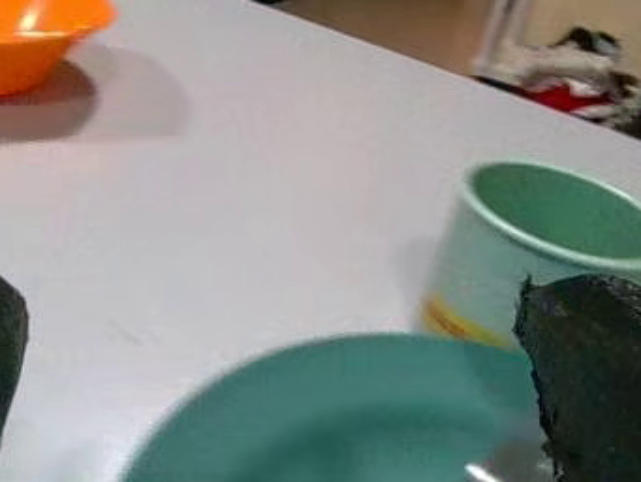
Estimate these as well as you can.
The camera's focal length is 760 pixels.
farther object (the point at (151, 460) | the point at (572, 464)): The point at (151, 460)
further back: the point at (561, 209) or the point at (89, 76): The point at (89, 76)
distance camera to the point at (562, 258): 11.2 in
depth to the point at (46, 10): 20.2 in
3D distance between the point at (89, 76) and the point at (46, 10): 2.1 in
the point at (134, 91) z distance from camera: 20.5 in
